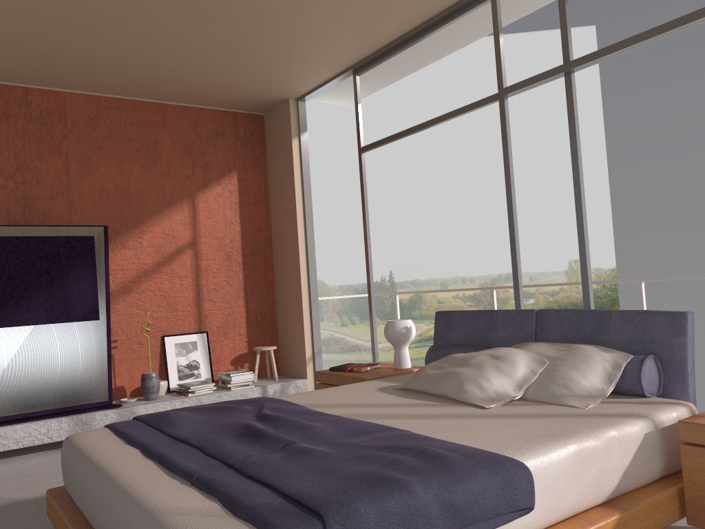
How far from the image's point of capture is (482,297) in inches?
895

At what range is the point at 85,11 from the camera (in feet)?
13.7

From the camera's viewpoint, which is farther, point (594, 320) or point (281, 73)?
point (281, 73)

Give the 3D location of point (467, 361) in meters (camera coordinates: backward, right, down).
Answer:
(-3.11, 0.58, 0.50)

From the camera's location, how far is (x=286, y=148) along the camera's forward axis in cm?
640

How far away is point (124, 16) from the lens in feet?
14.0

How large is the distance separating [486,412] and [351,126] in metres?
21.6

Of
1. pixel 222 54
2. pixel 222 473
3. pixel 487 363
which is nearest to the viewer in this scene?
pixel 222 473

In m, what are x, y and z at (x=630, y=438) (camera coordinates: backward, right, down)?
(-2.28, 1.04, 0.65)

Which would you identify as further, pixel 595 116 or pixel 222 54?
pixel 595 116

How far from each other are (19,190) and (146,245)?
46.5 inches

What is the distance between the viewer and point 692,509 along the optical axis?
89.1 inches

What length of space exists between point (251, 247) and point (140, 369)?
1684 millimetres

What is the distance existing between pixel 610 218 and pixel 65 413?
69.7ft

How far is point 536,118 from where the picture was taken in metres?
22.8

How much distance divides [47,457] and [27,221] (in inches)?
80.4

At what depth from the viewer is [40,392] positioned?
4907 mm

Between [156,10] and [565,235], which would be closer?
[156,10]

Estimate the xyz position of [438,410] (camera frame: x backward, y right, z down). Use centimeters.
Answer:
(-275, 39, 66)

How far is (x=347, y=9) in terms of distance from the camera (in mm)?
4404

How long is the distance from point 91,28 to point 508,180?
3.17 meters

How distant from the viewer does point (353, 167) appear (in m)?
23.3

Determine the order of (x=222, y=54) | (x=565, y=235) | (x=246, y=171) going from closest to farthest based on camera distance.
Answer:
1. (x=222, y=54)
2. (x=246, y=171)
3. (x=565, y=235)
